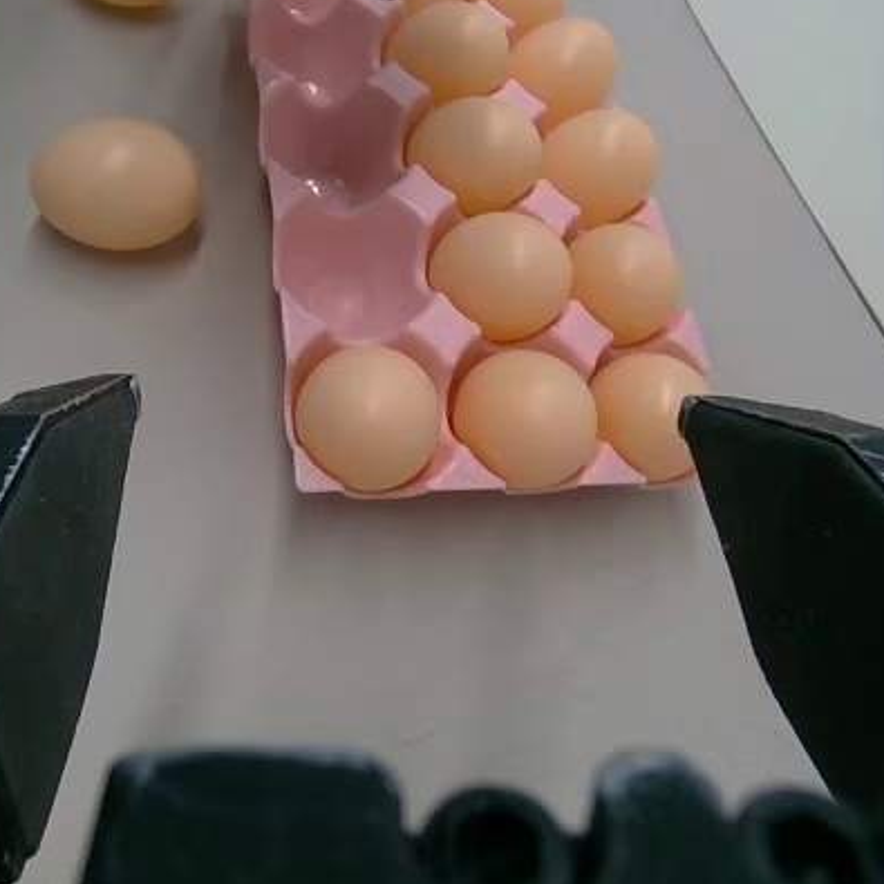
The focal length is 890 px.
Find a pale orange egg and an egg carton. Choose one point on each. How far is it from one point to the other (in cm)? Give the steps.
Pale orange egg: pixel (638, 392), depth ≈ 25.6 cm
Egg carton: pixel (359, 218), depth ≈ 27.5 cm
Difference in the image plane ≈ 9.7 cm
Depth difference = 27.5 - 25.6 = 1.9 cm
Straight-line distance = √(difference in the image plane² + depth difference²) = √(9.7² + 1.9²) = 9.9 cm
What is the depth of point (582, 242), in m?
0.282
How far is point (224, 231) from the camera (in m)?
0.290
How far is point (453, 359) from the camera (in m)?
0.250
